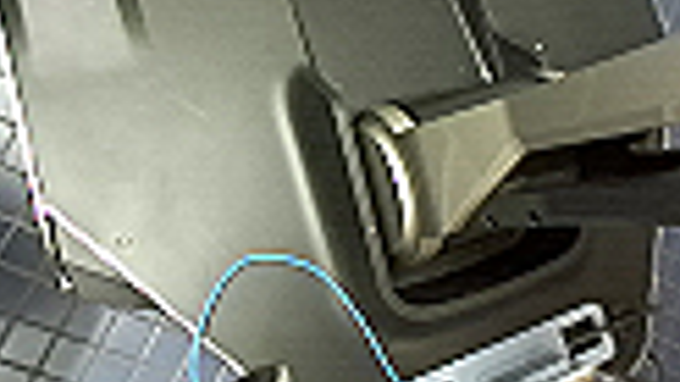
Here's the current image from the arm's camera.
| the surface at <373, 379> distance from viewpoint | 15.6 inches |
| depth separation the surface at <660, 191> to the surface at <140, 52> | 7.0 inches |
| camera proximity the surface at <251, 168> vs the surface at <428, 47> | the surface at <251, 168> |
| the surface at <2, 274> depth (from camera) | 23.9 inches |
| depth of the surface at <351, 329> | 15.6 inches |
